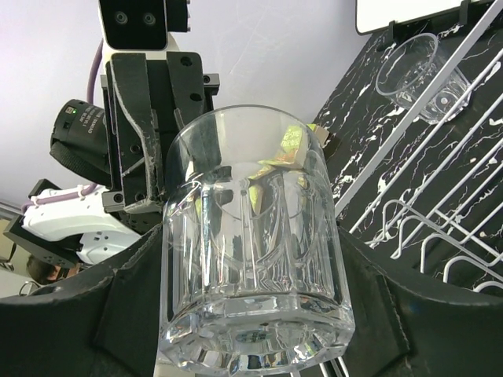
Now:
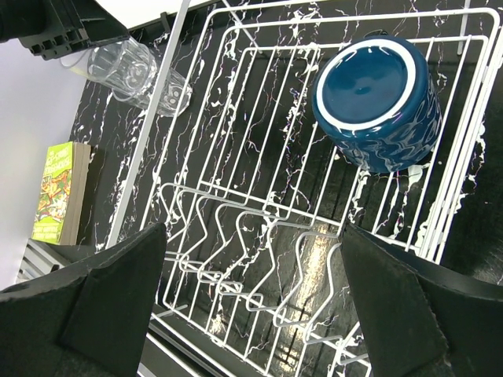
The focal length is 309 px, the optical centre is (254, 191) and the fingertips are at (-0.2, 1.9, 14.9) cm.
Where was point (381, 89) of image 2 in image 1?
out of view
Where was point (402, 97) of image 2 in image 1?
out of view
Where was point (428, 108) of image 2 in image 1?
out of view
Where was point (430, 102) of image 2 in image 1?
out of view
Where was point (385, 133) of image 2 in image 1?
out of view
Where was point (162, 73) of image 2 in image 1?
[443, 72]
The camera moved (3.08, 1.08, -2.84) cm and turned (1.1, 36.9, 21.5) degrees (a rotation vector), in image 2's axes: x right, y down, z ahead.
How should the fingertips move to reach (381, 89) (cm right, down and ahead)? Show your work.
Match in image 1: out of view, so can't triangulate
Depth by eye ~ 21.3 cm
Right of the camera ~ 8.8 cm
Down from the camera ~ -7.2 cm
From the fingertips = (right, down, depth) - fingertips = (8.8, -7.2, 21.3) - (-0.2, 1.9, 14.9) = (9.0, -9.1, 6.4) cm
If I closed now, would that point be between the fingertips? no
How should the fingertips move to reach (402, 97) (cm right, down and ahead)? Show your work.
Match in image 1: out of view, so can't triangulate
Depth by eye ~ 20.3 cm
Right of the camera = (x - centre x) * depth / focal length = (402 - 254) * 20.3 / 309 = 9.7 cm
Down from the camera = (y - centre y) * depth / focal length = (97 - 191) * 20.3 / 309 = -6.2 cm
From the fingertips = (right, down, depth) - fingertips = (9.7, -6.2, 20.3) - (-0.2, 1.9, 14.9) = (9.9, -8.1, 5.4) cm
If I closed now, would that point be between the fingertips? no
